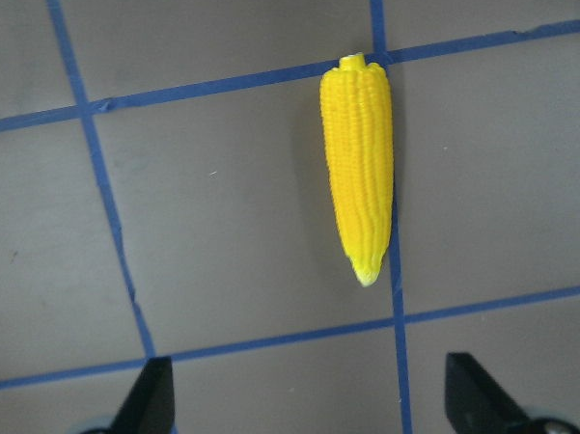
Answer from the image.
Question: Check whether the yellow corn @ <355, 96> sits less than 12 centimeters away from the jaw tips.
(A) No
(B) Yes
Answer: A

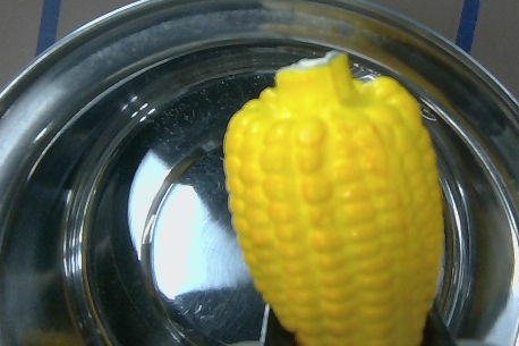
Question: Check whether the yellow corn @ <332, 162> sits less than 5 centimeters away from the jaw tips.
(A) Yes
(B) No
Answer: B

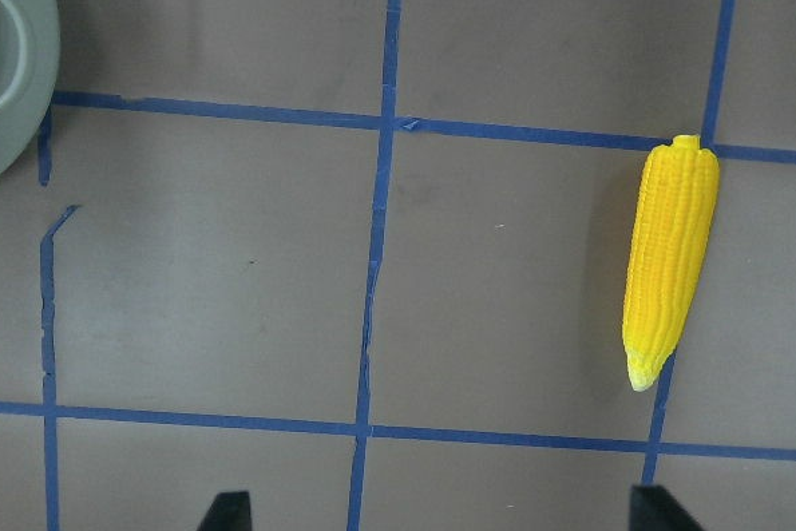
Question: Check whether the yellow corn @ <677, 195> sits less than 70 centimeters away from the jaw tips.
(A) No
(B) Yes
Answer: B

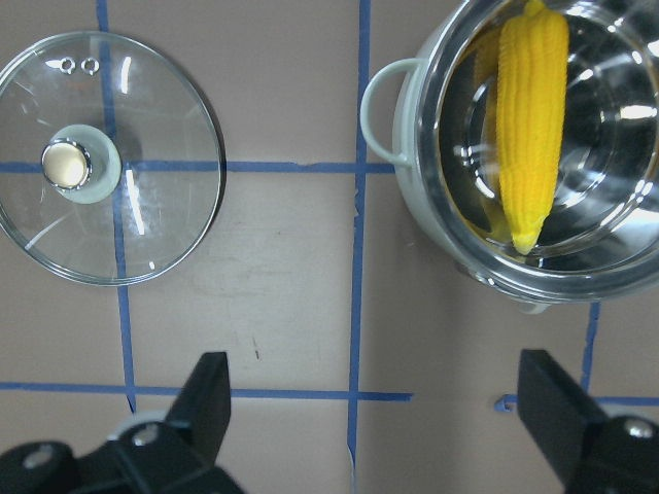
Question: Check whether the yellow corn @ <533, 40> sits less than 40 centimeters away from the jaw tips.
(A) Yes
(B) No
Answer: A

